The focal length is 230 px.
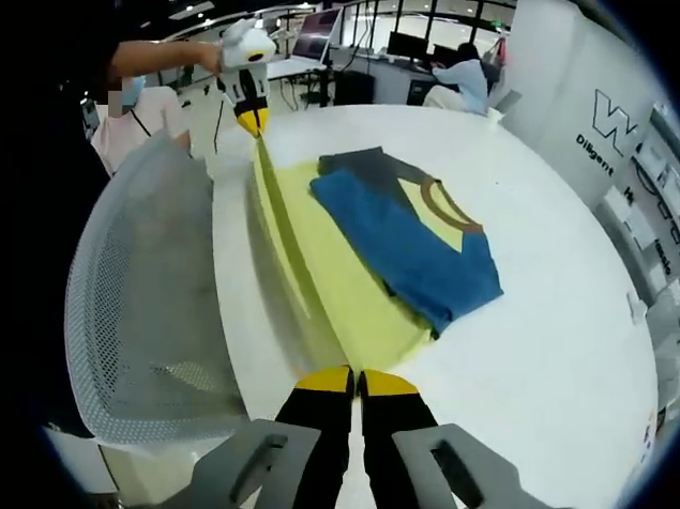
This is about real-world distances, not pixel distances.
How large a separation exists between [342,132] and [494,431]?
0.631 metres

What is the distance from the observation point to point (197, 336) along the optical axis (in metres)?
0.199

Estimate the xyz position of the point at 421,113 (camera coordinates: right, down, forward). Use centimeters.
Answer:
(27.2, -49.2, 63.8)

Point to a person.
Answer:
(463,73)

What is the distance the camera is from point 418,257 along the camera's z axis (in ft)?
0.931

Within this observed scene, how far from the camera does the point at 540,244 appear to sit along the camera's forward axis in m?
0.324

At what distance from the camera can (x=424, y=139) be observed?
0.505 m

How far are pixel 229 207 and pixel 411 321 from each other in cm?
31.6

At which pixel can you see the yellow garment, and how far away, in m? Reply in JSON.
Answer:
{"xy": [340, 275], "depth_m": 0.269}

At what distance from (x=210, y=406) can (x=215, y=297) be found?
0.464 feet

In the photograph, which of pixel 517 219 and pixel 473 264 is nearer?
pixel 473 264

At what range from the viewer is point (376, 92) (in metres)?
2.048

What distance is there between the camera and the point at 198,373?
0.568ft

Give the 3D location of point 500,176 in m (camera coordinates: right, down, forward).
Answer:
(0.403, -0.204, 0.446)

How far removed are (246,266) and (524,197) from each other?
60.8cm

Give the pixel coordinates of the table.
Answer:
[554,361]

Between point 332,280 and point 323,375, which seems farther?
point 332,280

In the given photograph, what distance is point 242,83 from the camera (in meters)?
0.255

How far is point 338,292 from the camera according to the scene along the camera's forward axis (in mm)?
256

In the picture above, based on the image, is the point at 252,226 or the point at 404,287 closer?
the point at 404,287
